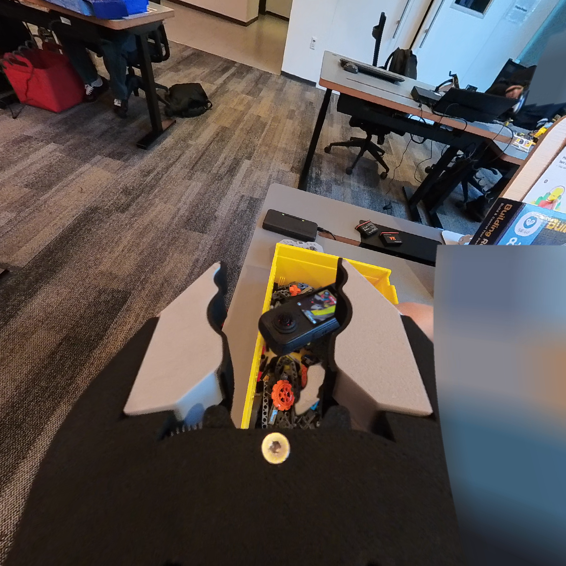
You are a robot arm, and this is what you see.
The segment joining the orange gear located at column 282, row 394 and the grey table located at column 294, row 199 has a length of 51 centimeters.
Measured from the camera, the closer of the orange gear located at column 282, row 394 and the point at column 155, row 179 is the orange gear located at column 282, row 394.
The distance between the lens and the grey table located at column 294, row 199 is 66 centimeters.
The point at column 28, row 319 sits 99 centimeters from the camera.
Of the yellow bin located at column 306, row 269 and the black power bank located at column 289, row 225, the one in front from the camera's view is the yellow bin.
Along the camera's viewing axis, the colourful box located at column 526, row 226 is 44 centimeters out.
The depth of the point at column 127, row 193 is 154 centimeters.
The image puts the point at column 470, row 62 at a depth of 327 centimeters.
